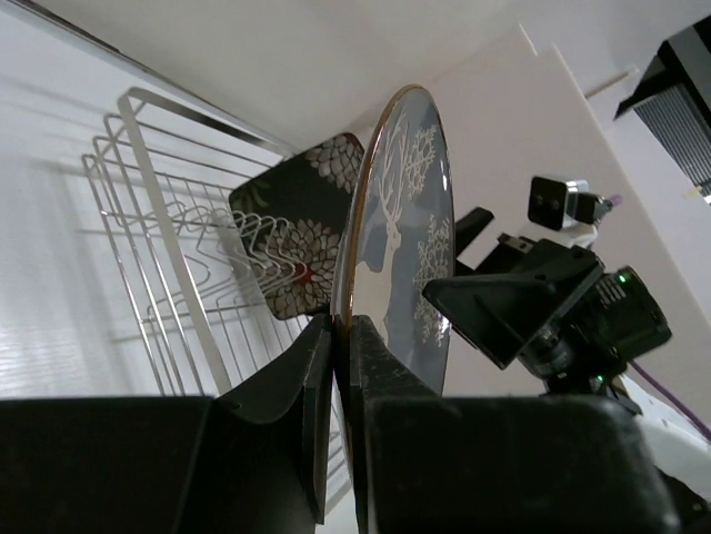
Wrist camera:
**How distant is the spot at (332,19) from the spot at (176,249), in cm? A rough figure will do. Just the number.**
52

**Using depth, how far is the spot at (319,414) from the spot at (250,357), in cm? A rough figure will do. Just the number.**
45

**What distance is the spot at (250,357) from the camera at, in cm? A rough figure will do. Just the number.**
52

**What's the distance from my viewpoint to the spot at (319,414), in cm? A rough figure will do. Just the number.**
9

